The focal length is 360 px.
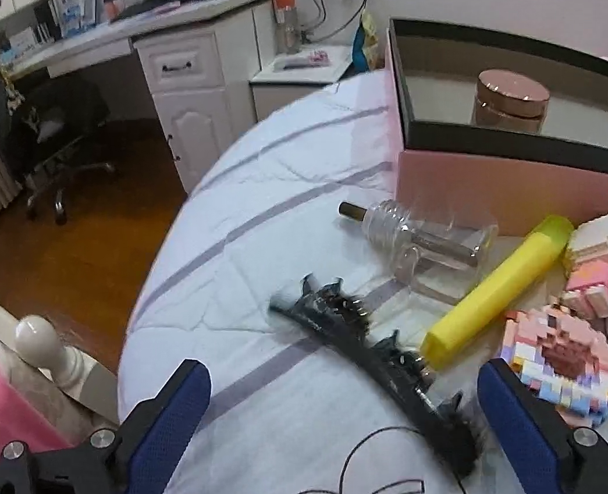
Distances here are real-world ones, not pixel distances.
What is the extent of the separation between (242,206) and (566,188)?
16.7cm

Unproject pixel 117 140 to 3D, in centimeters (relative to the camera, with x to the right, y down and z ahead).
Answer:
(-113.3, -64.3, 188.9)

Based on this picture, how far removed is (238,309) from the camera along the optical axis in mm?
146

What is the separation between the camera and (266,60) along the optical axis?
46.20 inches

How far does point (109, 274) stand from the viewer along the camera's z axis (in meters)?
1.17

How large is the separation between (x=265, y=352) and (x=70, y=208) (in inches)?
70.30

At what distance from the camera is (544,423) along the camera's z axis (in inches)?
2.50

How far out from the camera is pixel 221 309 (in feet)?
0.48

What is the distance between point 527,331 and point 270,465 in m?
0.10

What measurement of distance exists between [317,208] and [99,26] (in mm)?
1807

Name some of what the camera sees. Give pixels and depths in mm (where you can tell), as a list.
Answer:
- round striped tablecloth [257, 252]: 166 mm
- wooden floor [77, 241]: 1315 mm
- black toothed hair clip [384, 363]: 117 mm
- clear glass bottle [432, 241]
- yellow tube [496, 299]: 116 mm

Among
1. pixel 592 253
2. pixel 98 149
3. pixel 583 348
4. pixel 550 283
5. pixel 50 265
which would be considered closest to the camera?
pixel 583 348

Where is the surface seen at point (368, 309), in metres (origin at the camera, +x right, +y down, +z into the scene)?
(0.025, 0.025, 0.139)

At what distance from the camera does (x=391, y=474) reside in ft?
0.31

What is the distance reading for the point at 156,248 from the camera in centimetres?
122.9

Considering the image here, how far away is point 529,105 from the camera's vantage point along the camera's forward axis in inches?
6.22

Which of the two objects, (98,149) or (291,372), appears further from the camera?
(98,149)

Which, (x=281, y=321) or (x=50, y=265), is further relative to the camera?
(x=50, y=265)
